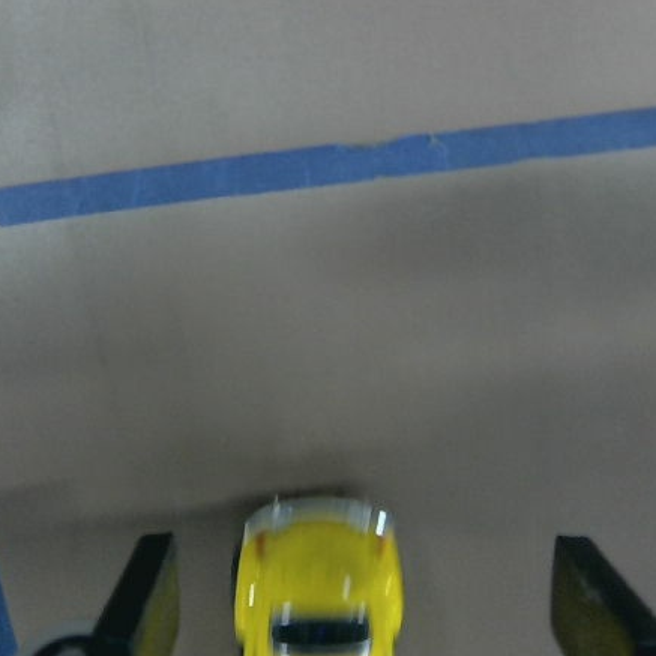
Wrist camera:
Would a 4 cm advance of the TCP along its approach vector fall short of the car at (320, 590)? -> no
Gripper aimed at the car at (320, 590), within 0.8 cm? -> no
